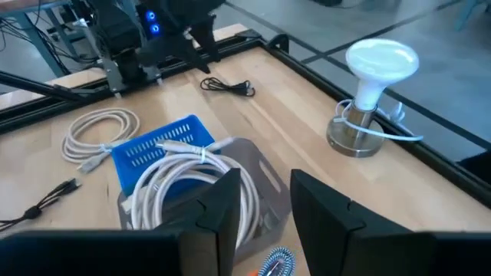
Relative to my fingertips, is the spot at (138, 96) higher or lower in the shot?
higher

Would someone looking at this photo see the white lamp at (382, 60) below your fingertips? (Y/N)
N

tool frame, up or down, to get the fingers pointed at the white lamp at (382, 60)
up

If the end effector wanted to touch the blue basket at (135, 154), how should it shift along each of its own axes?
0.201m to the left, 0.125m down and 0.298m forward

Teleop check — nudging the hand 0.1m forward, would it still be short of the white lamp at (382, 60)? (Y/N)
Y

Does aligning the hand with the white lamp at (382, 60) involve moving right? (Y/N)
Y

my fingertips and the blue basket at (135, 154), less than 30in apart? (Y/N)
Y

